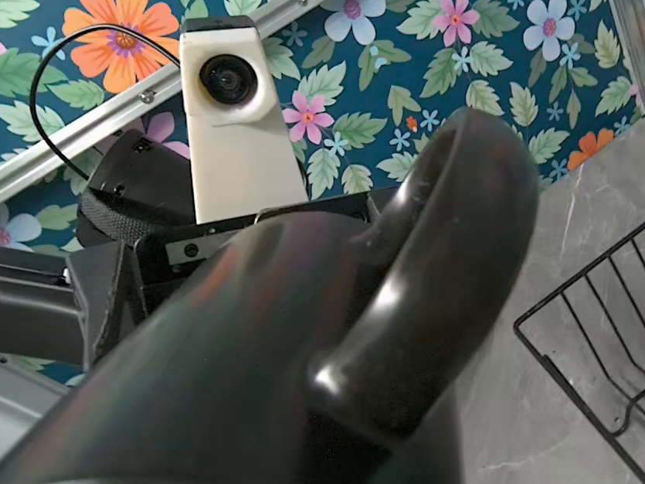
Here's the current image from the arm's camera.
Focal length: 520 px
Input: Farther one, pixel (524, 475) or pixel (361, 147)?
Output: I think pixel (361, 147).
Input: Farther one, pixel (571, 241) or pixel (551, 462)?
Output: I think pixel (571, 241).
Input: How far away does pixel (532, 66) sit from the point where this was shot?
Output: The camera is 74.6 centimetres from pixel (532, 66).
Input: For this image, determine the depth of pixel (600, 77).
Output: 76.4 centimetres.
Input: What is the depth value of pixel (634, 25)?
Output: Looks like 71.6 centimetres.
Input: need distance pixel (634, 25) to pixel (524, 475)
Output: Estimated: 65.8 centimetres.
